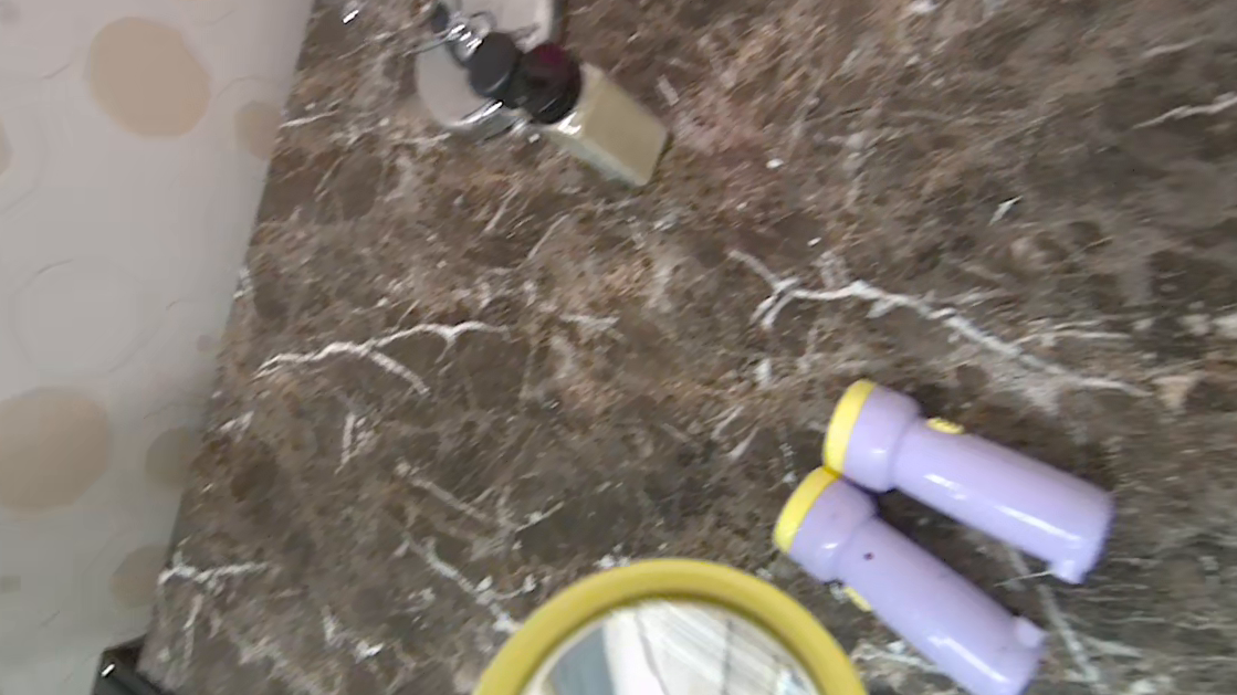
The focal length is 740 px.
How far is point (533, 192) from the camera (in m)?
0.56
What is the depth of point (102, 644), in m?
0.72
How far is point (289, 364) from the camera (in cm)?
66.7
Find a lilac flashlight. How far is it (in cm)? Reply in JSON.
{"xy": [1002, 492], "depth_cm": 32.6}
